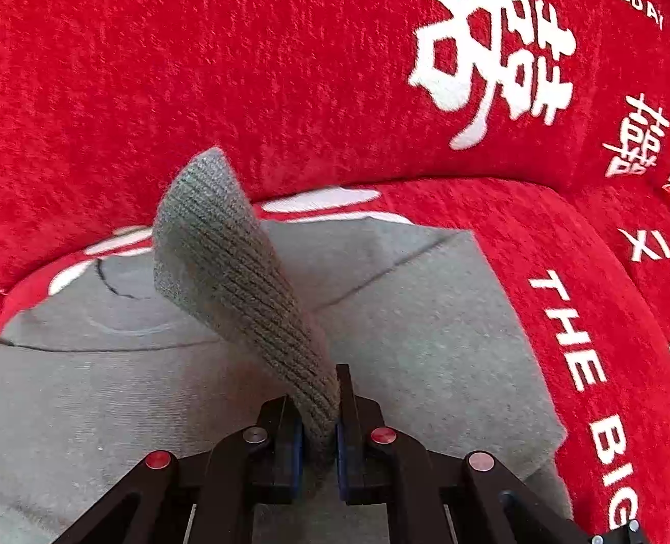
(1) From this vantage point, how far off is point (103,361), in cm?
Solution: 16.1 cm.
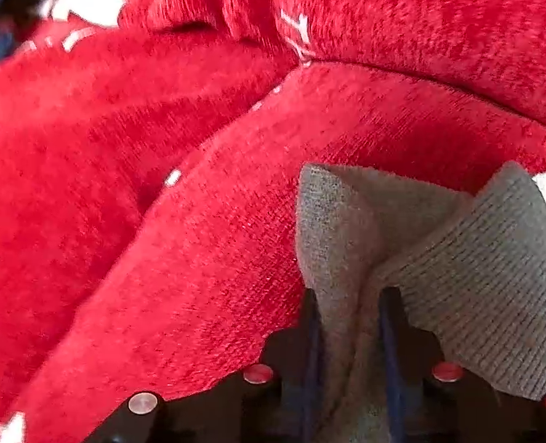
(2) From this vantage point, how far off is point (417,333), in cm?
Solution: 8.6 cm.
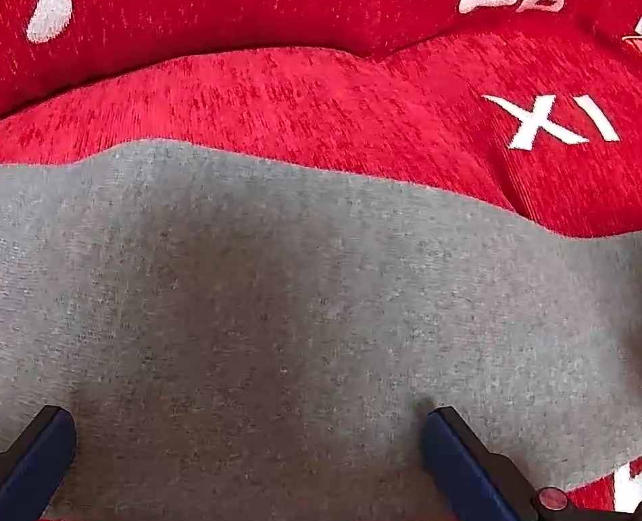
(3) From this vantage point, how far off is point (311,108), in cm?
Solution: 21.0 cm.
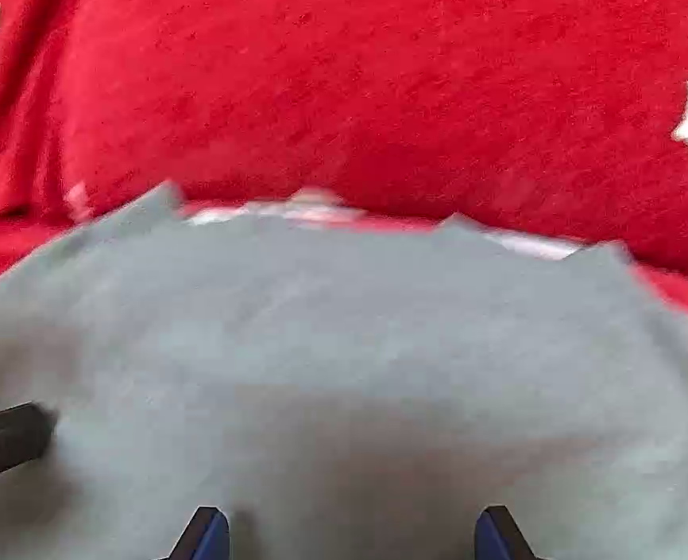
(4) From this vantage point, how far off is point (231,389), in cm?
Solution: 17.3 cm.
